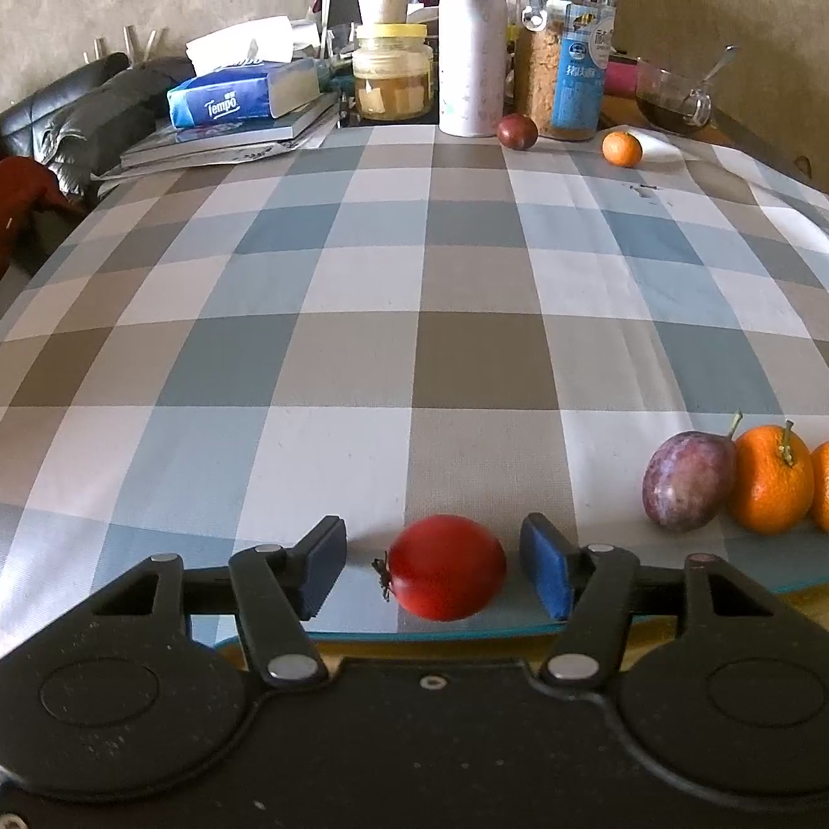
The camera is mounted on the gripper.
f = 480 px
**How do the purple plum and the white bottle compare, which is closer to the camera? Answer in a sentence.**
Between the purple plum and the white bottle, the one more in the foreground is the purple plum.

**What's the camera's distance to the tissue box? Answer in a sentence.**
The camera is separated from the tissue box by 406 millimetres.

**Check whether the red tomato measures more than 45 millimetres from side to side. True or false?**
false

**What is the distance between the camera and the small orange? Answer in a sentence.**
The distance from the camera to the small orange is 354 millimetres.

